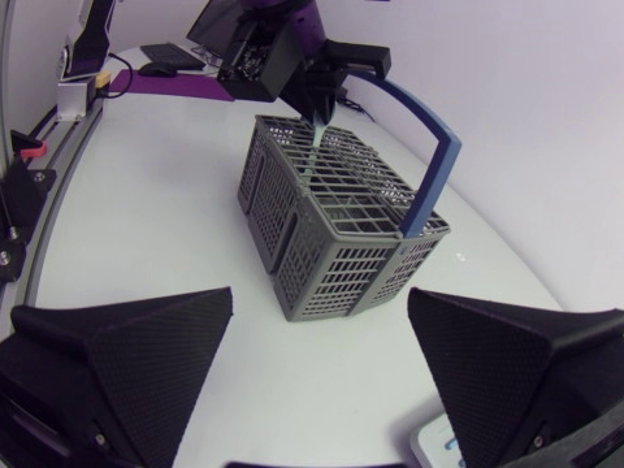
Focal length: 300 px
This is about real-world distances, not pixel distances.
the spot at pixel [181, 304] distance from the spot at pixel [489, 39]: 950mm
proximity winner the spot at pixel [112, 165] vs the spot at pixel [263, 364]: the spot at pixel [263, 364]
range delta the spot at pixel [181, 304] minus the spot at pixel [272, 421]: -127mm
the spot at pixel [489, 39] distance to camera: 598mm
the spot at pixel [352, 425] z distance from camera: 212mm
